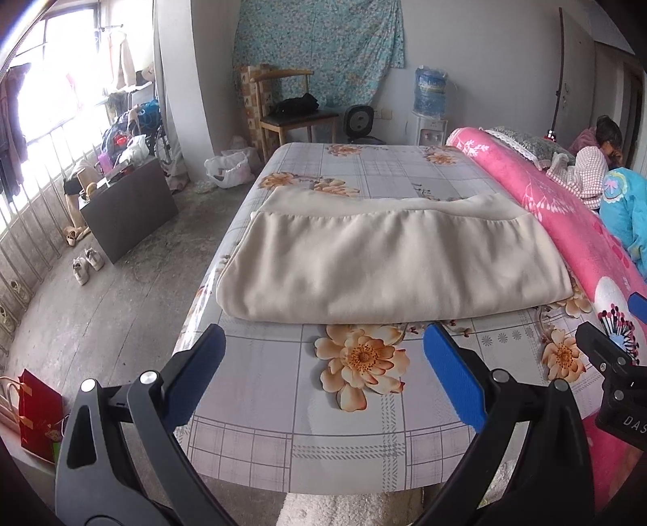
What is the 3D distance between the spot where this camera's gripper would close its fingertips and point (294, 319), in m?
0.129

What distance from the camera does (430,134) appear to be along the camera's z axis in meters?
1.613

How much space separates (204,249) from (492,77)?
248.7cm

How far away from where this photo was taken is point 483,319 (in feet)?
0.809

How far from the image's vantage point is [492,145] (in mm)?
594

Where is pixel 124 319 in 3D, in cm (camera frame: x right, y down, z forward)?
(-86.8, 26.7, 79.2)

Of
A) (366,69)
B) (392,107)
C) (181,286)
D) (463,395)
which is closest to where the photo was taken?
(463,395)

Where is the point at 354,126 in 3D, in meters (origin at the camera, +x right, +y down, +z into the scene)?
(0.213, -0.942, 1.605)

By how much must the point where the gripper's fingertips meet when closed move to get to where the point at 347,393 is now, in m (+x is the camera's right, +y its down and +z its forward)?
(0.021, 0.090, 0.073)

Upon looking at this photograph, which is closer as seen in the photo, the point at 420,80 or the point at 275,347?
the point at 275,347

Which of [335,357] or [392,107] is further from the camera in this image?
[392,107]

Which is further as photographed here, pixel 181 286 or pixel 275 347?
pixel 181 286

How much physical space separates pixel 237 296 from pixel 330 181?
0.328 meters

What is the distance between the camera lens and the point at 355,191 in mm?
463

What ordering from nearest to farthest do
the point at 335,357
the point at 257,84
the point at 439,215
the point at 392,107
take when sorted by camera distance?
the point at 335,357
the point at 439,215
the point at 257,84
the point at 392,107

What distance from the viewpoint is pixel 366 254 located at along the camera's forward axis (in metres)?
0.282

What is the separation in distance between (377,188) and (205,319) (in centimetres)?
38.3

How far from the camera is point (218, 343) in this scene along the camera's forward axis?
10.2 cm

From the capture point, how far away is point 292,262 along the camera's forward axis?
295mm

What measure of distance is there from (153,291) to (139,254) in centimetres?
35.3

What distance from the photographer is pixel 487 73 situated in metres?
1.293

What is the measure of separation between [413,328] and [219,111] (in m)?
1.820

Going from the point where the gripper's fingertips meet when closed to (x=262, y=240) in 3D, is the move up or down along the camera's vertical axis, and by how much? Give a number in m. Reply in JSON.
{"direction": "up", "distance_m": 0.058}

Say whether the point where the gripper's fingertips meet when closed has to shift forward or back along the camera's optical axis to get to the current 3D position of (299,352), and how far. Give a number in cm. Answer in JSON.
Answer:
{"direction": "forward", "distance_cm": 10.7}

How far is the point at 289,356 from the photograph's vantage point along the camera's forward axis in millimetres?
234

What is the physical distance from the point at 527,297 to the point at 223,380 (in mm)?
366

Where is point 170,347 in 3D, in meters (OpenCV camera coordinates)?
(-0.553, 0.320, 0.721)
